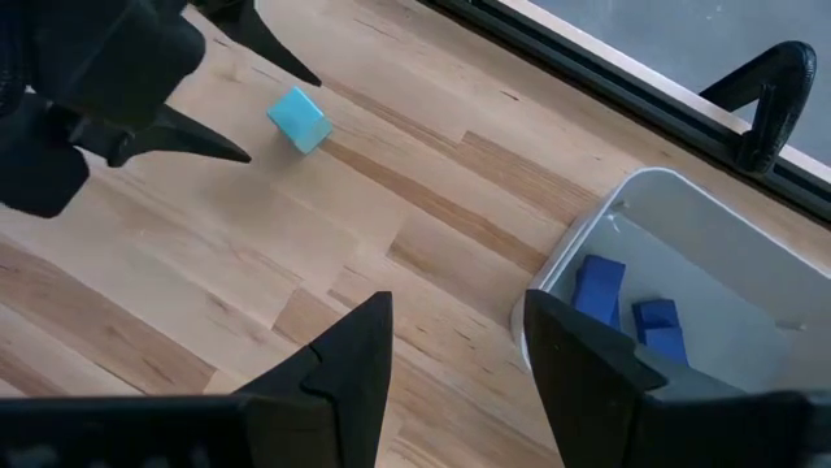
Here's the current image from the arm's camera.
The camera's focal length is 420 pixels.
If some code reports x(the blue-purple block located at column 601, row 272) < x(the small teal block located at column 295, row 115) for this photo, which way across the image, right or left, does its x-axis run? Left
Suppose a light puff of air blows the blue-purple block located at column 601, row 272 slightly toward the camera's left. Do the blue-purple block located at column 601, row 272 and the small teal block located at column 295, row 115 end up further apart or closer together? Closer together
